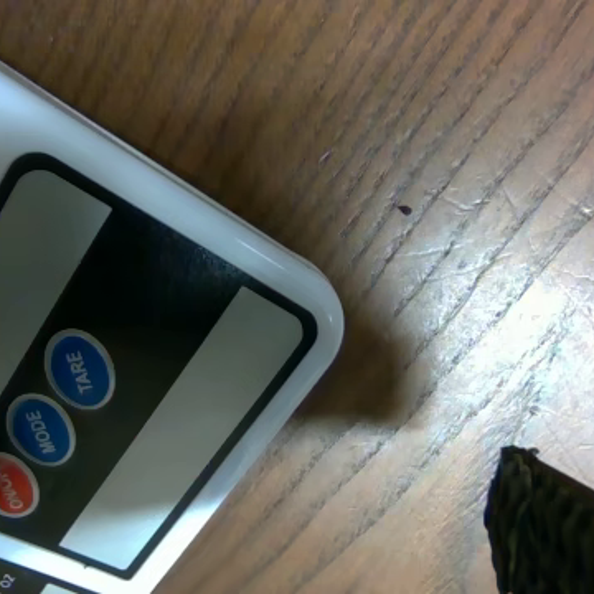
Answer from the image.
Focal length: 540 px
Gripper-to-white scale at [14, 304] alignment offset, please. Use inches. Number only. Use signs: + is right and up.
-1.4, 1.4

